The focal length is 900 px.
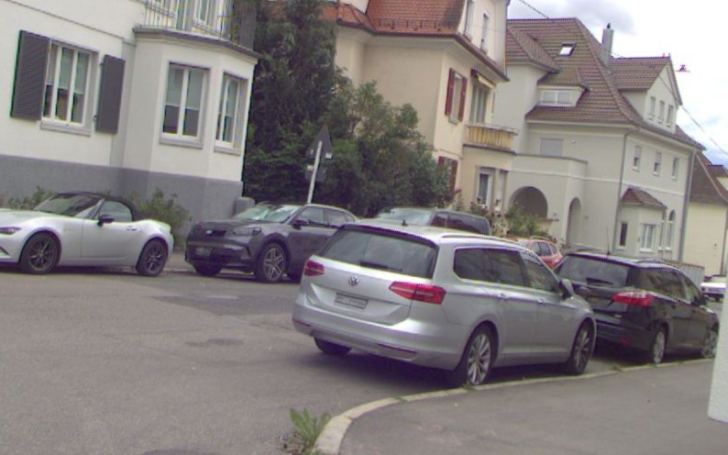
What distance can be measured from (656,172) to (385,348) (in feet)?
172

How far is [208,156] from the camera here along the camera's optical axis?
21970 millimetres

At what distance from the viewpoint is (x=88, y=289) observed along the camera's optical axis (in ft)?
38.9

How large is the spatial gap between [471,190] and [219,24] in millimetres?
16128

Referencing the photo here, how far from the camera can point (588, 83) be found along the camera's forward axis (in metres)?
54.9

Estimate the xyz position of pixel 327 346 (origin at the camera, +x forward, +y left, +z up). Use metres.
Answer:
(9.46, 0.38, -1.19)

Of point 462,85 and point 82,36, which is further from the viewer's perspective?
point 462,85

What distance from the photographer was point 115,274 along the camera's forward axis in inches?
588

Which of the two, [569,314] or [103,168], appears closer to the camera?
[569,314]

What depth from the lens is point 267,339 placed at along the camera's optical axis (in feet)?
32.6

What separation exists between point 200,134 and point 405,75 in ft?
45.2

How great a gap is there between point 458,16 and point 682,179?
107 ft

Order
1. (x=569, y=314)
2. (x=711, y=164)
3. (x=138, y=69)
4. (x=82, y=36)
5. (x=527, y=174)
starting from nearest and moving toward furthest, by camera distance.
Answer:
(x=569, y=314) → (x=82, y=36) → (x=138, y=69) → (x=527, y=174) → (x=711, y=164)

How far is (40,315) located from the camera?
9.24 metres

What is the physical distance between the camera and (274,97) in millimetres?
29509

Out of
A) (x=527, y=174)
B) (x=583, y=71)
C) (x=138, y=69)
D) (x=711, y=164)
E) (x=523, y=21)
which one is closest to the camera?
(x=138, y=69)

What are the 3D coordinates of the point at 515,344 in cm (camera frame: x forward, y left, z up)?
(933, -153, -113)

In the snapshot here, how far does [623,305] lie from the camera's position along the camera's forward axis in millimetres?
12684

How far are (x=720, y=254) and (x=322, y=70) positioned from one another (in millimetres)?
50029

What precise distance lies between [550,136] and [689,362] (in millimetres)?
41521

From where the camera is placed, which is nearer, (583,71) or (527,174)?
(527,174)

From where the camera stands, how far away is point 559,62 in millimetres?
57142

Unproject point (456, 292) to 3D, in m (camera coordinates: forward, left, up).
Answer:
(8.31, -0.83, -0.56)
